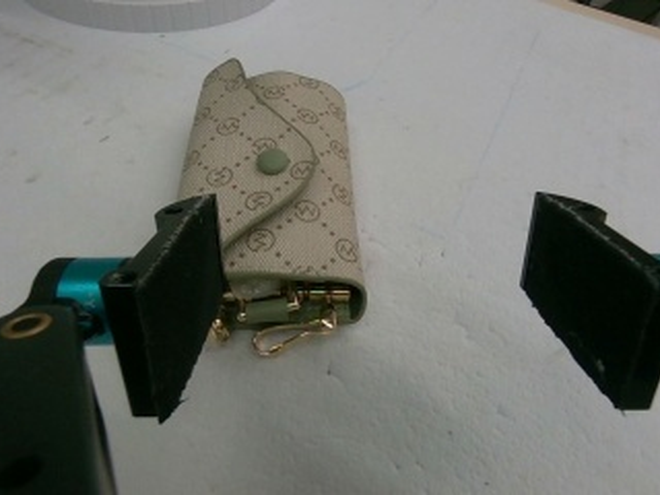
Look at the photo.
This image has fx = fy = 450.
the gold clasp @ x=287, y=333 vs pixel x=40, y=133 closest: gold clasp @ x=287, y=333
measured depth of the key pouch @ x=275, y=196 (centimeters): 13.8
estimated depth of pixel x=258, y=423 (centimeters): 12.7
pixel x=471, y=432 depth (centimeters): 13.1
